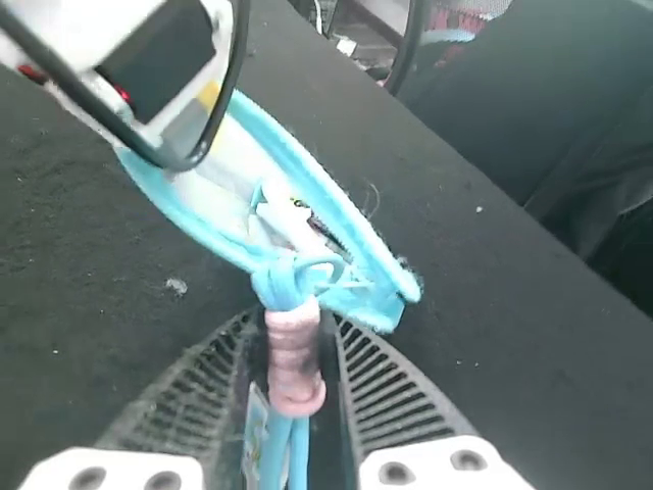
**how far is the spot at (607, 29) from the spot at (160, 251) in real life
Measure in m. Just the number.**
0.547

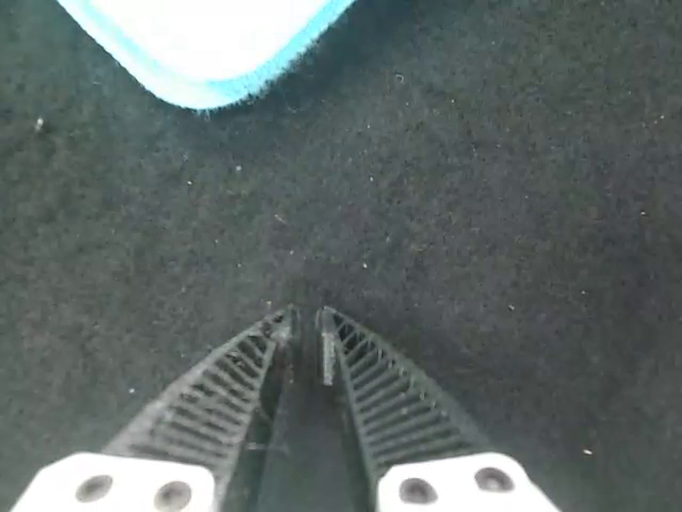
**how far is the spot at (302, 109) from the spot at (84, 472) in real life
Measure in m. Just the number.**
0.108

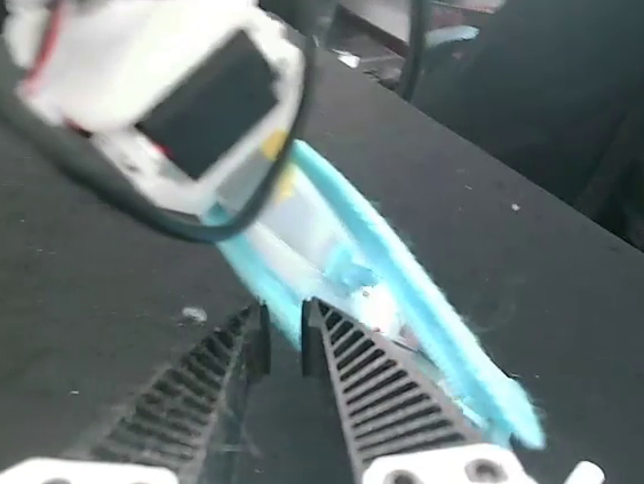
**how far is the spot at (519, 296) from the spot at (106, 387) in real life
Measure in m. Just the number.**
0.259

